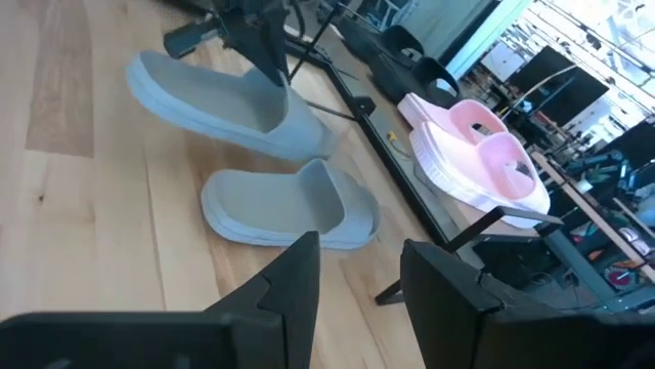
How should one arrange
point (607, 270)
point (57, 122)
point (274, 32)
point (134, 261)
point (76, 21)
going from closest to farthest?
point (134, 261), point (57, 122), point (274, 32), point (76, 21), point (607, 270)

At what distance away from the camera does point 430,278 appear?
0.259ft

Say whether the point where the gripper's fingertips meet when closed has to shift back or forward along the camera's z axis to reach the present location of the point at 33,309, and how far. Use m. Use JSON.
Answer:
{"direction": "forward", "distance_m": 0.094}

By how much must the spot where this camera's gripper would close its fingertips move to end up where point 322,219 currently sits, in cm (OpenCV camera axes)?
(-1.8, 2.0, 27.6)

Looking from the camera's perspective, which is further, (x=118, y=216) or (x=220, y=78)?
(x=220, y=78)

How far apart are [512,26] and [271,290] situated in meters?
6.019

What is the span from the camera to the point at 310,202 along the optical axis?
397 millimetres

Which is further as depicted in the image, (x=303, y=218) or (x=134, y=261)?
(x=303, y=218)

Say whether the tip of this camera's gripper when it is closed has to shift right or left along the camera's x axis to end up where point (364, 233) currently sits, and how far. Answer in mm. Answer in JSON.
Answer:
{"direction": "right", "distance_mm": 33}

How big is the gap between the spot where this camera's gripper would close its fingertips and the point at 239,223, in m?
0.223

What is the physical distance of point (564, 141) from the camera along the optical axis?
9.417 ft

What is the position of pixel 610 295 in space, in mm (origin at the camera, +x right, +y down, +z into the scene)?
(1990, 769, 2324)

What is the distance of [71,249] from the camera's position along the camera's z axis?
23.7cm

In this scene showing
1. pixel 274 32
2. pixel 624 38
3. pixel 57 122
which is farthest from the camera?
pixel 624 38

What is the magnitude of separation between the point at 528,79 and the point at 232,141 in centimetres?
331.9

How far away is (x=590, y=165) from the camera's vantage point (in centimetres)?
277.9

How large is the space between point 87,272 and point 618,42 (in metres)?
5.214

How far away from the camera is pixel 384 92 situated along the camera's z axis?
1.432 ft

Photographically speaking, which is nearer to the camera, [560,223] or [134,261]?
[134,261]

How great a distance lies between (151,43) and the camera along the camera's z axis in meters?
0.468

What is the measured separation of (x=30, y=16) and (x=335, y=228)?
407mm

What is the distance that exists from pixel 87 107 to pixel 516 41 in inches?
227.40

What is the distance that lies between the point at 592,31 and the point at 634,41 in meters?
0.508

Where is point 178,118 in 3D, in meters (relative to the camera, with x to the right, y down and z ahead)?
(-0.135, -0.061, 0.297)

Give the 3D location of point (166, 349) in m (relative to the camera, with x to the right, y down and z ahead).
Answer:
(-0.018, 0.017, 0.035)

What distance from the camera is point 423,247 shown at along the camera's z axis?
0.091 m

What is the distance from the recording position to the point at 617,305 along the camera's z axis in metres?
2.308
